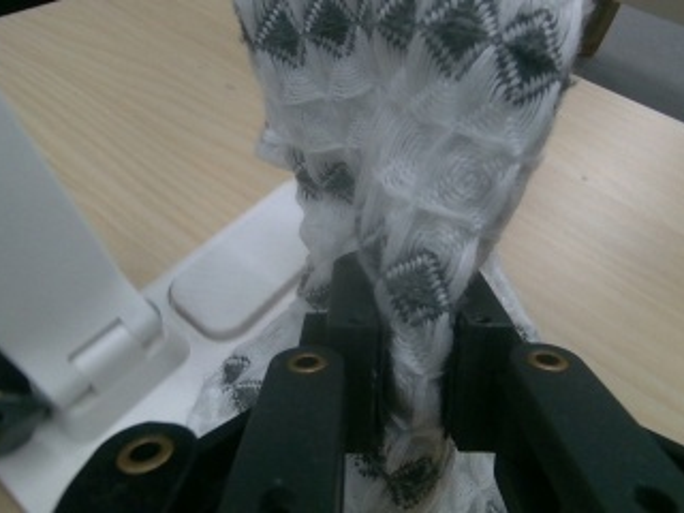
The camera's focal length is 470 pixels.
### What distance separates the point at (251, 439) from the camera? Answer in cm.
Maybe 5.4 centimeters.

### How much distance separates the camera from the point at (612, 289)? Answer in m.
0.227 meters or so.

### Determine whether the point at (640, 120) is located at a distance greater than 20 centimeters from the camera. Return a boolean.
true

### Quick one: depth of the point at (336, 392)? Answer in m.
I'd say 0.063 meters.

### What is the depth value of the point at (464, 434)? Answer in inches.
Approximately 3.0 inches.

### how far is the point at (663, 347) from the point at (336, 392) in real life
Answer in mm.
Somewhere around 210 millimeters.

